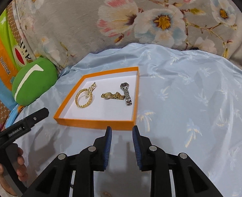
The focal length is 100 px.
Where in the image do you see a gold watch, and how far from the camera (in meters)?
[112,96], 0.265 meters

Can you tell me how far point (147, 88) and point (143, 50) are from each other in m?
0.174

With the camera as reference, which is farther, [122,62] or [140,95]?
[122,62]

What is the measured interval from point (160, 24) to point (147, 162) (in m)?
0.424

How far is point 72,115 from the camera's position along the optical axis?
0.834ft

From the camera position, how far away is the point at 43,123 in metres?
0.255

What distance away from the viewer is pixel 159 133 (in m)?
0.164

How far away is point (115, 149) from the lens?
0.161 m

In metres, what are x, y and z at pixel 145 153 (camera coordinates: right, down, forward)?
(0.019, 0.044, 0.070)

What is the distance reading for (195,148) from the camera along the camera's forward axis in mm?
120

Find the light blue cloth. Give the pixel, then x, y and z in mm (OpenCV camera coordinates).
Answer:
(194, 101), at (172, 4, 191)

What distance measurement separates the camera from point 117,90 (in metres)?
0.288

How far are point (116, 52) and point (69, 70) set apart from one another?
321mm

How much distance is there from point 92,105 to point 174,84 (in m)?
0.228

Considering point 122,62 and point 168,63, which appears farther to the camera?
point 122,62

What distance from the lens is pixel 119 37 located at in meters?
0.378

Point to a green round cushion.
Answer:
[34, 81]

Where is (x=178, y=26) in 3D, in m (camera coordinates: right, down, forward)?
(0.226, -0.289, 0.276)

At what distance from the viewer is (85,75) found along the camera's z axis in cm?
36.0

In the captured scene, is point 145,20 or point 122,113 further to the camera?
point 145,20

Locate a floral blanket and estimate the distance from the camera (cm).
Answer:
(137, 23), 31.5 cm

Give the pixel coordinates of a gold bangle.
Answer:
[83, 98]

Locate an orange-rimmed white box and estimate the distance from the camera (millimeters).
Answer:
[95,122], 183 millimeters
